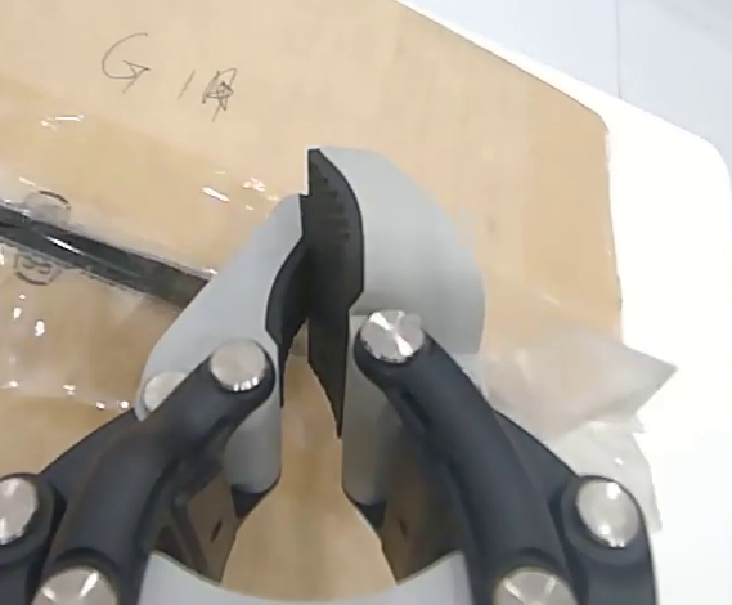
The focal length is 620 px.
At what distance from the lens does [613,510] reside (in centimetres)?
7.7

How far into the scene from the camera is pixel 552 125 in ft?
0.687

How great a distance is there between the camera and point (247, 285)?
0.100m

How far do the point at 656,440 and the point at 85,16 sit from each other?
0.408 m

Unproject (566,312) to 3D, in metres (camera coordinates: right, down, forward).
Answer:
(0.055, 0.007, 0.184)

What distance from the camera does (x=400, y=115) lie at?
180 mm

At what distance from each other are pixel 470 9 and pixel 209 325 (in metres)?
1.296

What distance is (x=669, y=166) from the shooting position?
0.474m

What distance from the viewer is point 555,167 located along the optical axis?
204 millimetres

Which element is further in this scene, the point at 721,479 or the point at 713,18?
the point at 713,18

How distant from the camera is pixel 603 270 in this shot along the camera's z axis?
7.77 inches

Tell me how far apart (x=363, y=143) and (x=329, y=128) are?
0.011m

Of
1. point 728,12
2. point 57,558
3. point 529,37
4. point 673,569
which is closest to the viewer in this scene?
point 57,558

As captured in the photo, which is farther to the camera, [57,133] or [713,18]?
[713,18]

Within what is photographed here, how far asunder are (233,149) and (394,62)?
0.065m

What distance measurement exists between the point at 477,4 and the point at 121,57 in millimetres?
1255

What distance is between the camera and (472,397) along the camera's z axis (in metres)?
0.080

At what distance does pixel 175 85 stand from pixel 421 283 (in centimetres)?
9.5

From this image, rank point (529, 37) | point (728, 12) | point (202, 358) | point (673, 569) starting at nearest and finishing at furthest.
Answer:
point (202, 358)
point (673, 569)
point (529, 37)
point (728, 12)

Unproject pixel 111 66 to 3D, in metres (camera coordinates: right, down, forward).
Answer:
(-0.063, -0.053, 0.141)

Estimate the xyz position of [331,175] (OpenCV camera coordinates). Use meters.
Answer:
(-0.007, -0.017, 0.099)

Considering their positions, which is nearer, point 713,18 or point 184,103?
point 184,103

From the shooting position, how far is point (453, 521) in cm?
7.5
